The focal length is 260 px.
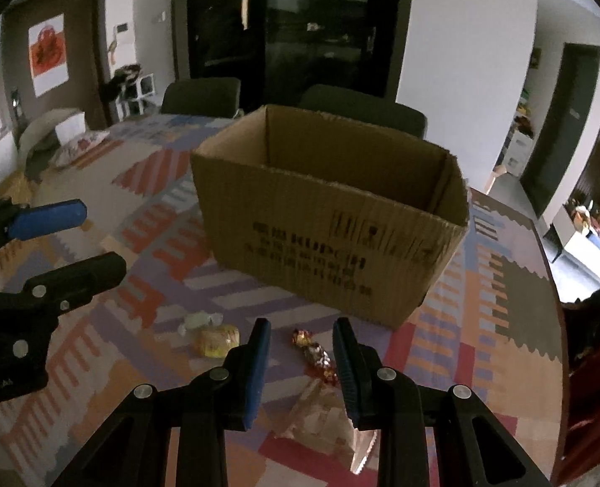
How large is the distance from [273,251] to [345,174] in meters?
0.14

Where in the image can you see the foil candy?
(315, 355)

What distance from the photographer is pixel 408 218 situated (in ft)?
0.51

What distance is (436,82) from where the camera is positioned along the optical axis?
919 millimetres

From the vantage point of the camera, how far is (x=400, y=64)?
0.94 meters

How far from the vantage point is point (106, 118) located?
5.297ft

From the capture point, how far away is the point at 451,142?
3.531 feet

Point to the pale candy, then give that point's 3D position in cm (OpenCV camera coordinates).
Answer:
(198,321), at (-10.4, 7.9, 24.1)

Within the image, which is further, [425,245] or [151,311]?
[151,311]

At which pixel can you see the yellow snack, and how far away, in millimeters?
(217, 340), 221 millimeters

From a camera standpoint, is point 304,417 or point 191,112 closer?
point 304,417

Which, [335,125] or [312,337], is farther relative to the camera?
[335,125]

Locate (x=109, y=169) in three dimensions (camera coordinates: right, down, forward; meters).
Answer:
(-0.474, -0.191, 0.498)

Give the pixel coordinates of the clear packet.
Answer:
(323, 420)

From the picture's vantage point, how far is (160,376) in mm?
203

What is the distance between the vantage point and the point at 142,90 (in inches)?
59.61

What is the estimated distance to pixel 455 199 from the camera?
0.19m

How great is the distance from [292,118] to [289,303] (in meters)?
0.22

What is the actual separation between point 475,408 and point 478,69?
4.443 feet

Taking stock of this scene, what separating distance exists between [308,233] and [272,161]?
0.18 metres

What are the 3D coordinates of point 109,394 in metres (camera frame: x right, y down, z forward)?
(-0.199, 0.153, 0.178)
